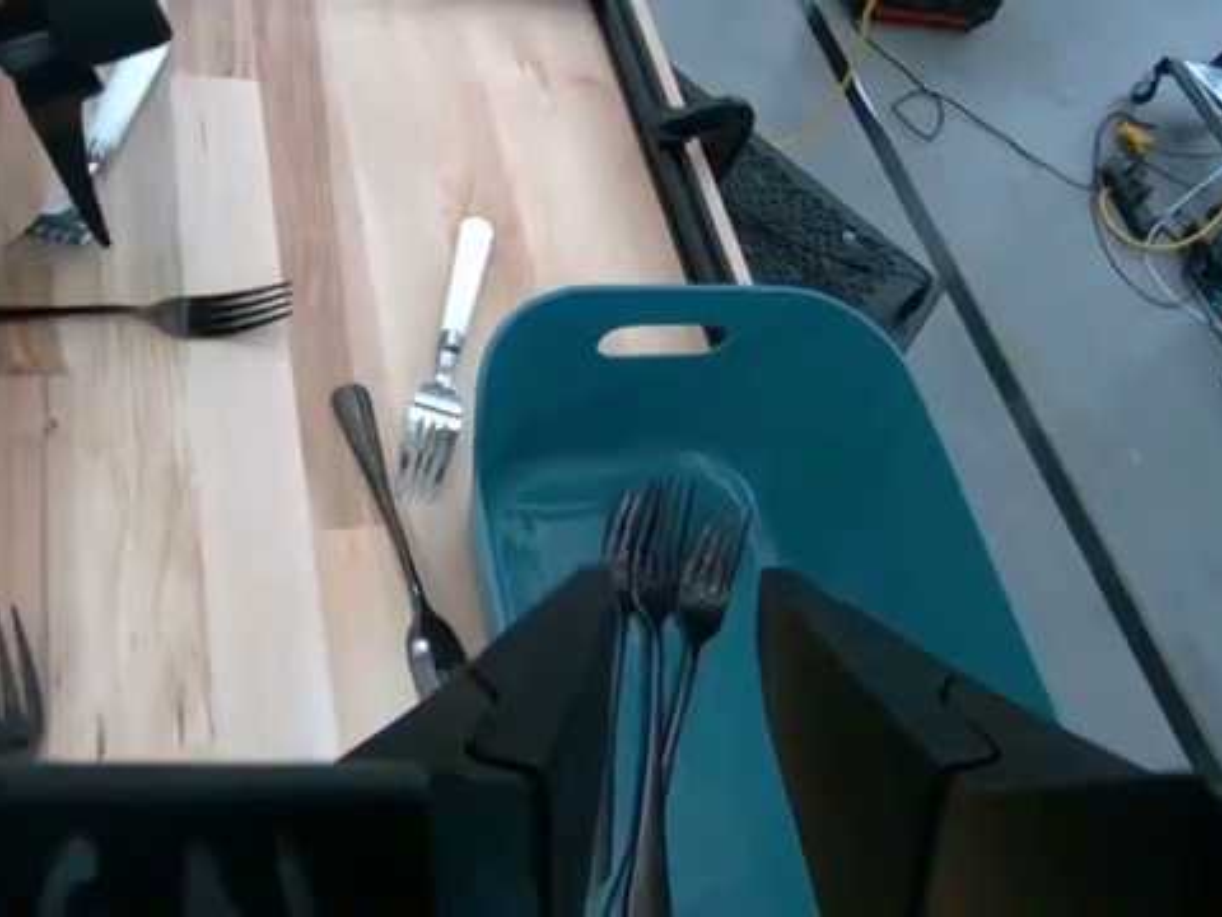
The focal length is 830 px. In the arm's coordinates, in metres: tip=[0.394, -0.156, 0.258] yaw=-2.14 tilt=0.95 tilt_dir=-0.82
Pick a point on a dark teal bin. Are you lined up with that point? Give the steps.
Dark teal bin: pixel (902, 510)
Going straight down, the gripper lands at: (424, 841)
Gap right in the image: about 0.172 m
Gap up in the image: about 0.124 m
Image right, in the arm's axes = (cos(yaw), sin(yaw)) = (cos(-2.14), sin(-2.14)) = (-0.539, -0.842)
Image up, in the arm's axes = (-sin(yaw), cos(yaw)) = (0.842, -0.539)
Move = gap right * image right + gap up * image up = 0.172 * (-0.539, -0.842) + 0.124 * (0.842, -0.539) = (0.012, -0.212) m
New position = tip + move = (0.394, -0.156) + (0.012, -0.212) = (0.406, -0.368) m
Length of the move = sqrt(0.012^2 + (-0.212)^2) = 0.212 m
Lined up (within 0.02 m)? 0.212 >= 0.02, so no
